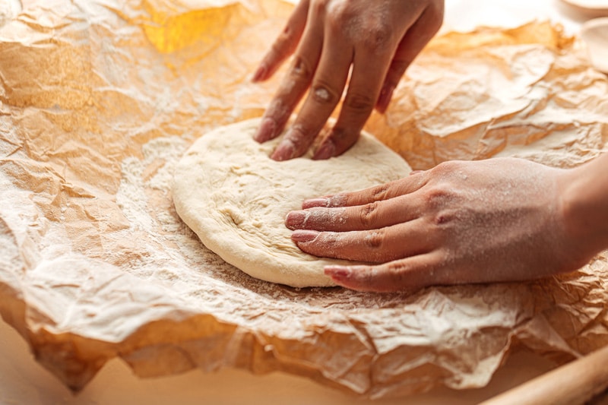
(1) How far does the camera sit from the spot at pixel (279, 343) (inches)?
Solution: Around 18.1 inches.
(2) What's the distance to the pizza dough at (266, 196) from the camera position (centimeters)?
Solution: It's 56.4 centimeters away.
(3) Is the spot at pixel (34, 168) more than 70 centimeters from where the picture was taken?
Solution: no
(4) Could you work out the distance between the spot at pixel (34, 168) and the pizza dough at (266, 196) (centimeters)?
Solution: Close to 15.4 centimeters.
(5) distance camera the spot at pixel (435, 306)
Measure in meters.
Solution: About 0.475 meters from the camera.
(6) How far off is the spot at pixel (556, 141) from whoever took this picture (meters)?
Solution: Looks like 0.606 meters.
